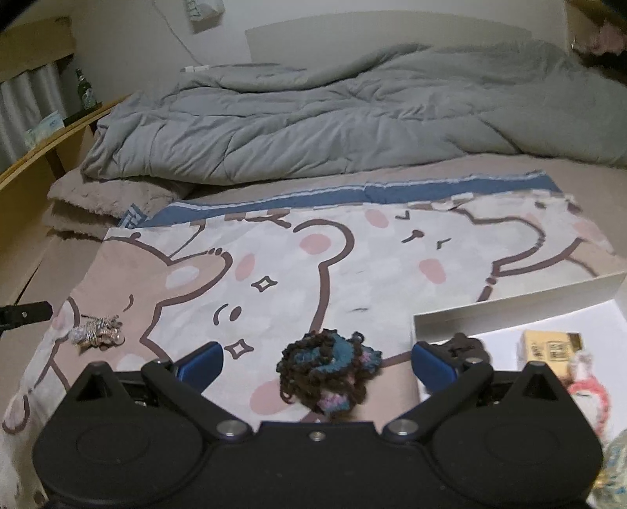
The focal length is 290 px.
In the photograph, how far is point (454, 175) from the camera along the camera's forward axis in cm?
53.1

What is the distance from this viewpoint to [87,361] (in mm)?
330

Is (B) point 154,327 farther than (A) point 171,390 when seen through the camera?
Yes

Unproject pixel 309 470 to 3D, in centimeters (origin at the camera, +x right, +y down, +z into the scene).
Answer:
(-0.2, 3.6, 4.4)

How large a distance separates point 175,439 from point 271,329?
0.944ft

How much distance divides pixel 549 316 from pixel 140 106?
1.111 metres

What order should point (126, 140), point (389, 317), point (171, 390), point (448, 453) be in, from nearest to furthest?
point (448, 453) → point (171, 390) → point (389, 317) → point (126, 140)

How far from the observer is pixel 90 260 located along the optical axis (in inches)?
21.87

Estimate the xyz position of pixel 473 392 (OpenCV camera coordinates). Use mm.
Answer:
(43, 34, 68)

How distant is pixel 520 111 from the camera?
529 millimetres

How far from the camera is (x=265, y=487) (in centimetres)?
3.9

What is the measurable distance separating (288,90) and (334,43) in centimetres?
33.0

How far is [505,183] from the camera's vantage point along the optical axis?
0.468 meters

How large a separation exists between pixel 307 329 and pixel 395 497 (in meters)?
0.290

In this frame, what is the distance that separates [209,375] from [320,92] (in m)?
0.854

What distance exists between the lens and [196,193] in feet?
2.325

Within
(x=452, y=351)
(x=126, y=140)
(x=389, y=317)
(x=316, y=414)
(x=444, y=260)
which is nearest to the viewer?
(x=452, y=351)

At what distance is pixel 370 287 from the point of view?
1.164 ft

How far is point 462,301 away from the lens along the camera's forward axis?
0.312m

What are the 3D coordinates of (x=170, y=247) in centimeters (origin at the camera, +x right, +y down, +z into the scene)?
(-28.0, -4.5, 49.2)

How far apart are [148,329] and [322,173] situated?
0.475 m

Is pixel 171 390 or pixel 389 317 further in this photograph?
pixel 389 317

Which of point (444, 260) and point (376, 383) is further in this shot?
point (444, 260)
